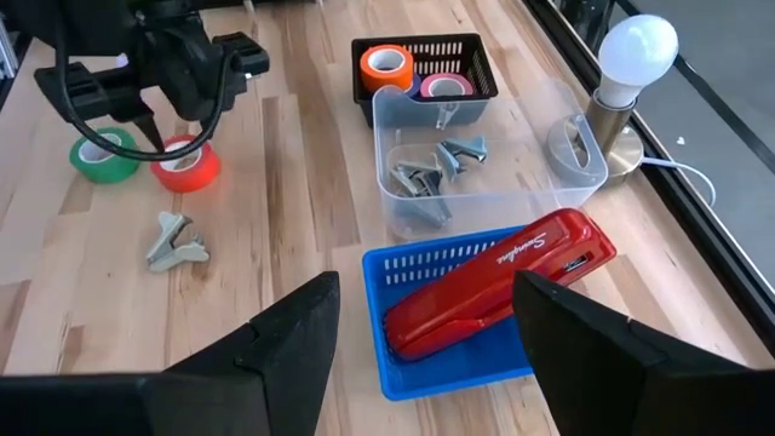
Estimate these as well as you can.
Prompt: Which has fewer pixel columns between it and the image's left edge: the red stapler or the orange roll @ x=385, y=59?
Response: the orange roll

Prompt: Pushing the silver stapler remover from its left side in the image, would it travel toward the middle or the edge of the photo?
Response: the middle

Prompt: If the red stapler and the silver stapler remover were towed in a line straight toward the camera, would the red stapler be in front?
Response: yes

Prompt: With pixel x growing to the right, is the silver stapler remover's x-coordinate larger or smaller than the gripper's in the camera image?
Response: smaller

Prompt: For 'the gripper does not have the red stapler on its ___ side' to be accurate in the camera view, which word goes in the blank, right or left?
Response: left

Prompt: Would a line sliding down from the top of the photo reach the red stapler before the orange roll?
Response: no

